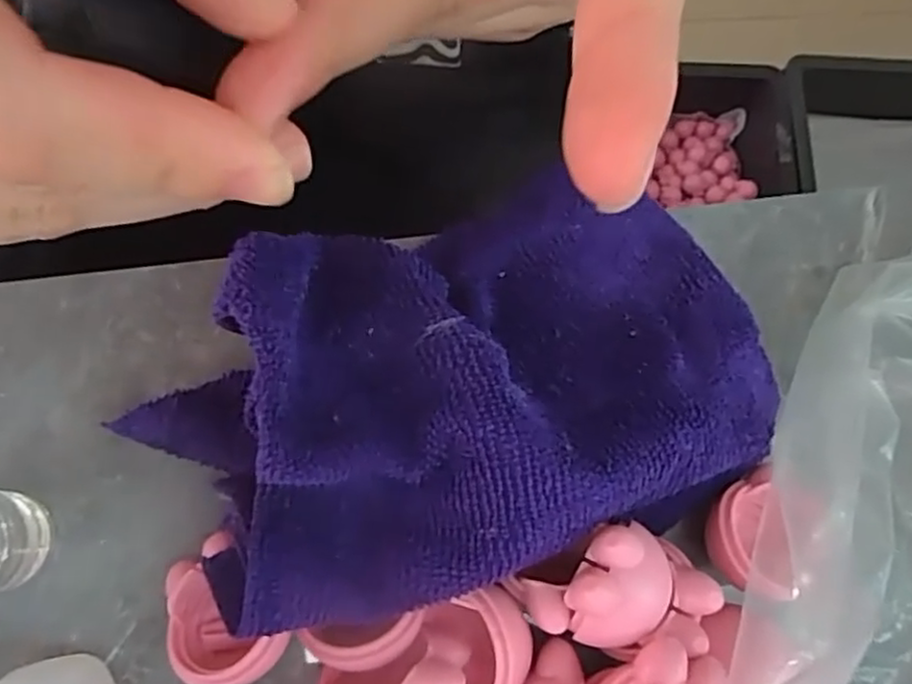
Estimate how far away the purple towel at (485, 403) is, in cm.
15.7
